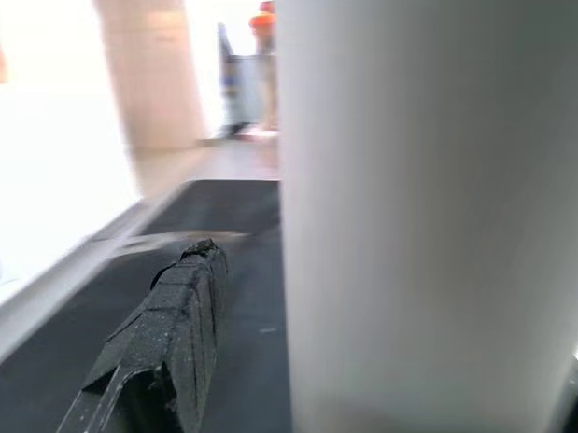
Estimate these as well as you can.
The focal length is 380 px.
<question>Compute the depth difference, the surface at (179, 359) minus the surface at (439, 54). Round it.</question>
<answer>3 cm.</answer>
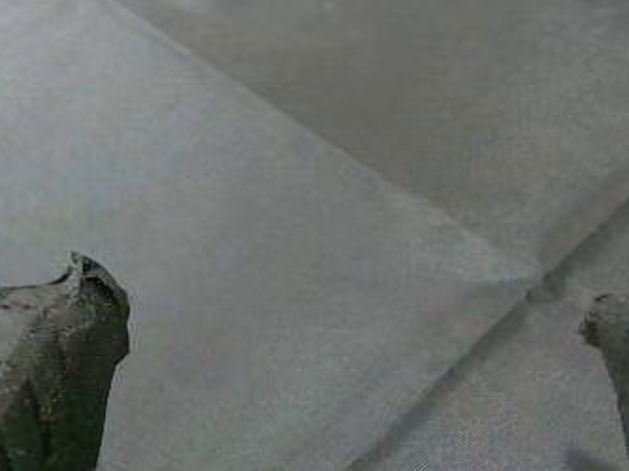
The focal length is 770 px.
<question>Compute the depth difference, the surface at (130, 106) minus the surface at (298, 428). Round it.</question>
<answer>8 cm.</answer>
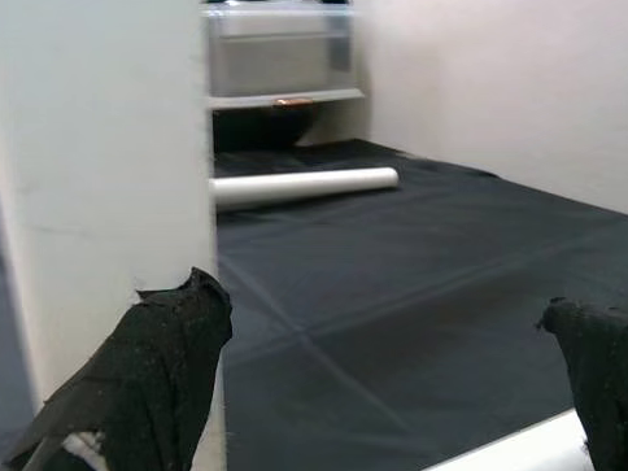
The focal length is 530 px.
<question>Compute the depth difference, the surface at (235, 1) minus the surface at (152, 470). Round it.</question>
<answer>78 cm.</answer>
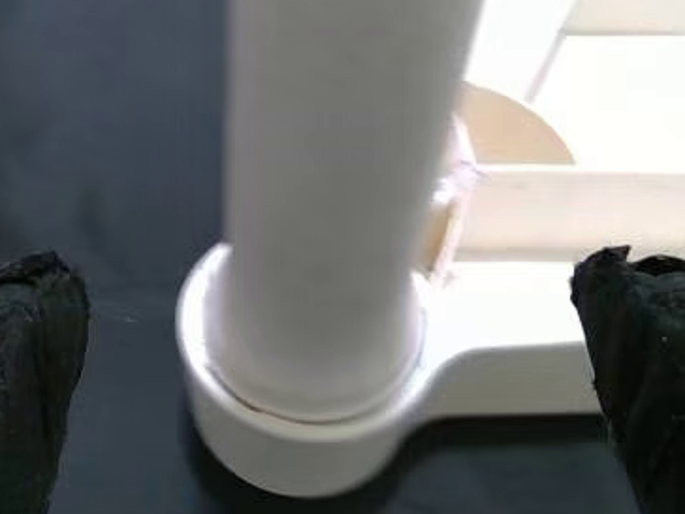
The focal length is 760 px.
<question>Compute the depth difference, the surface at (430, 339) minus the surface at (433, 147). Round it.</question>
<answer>6 cm.</answer>
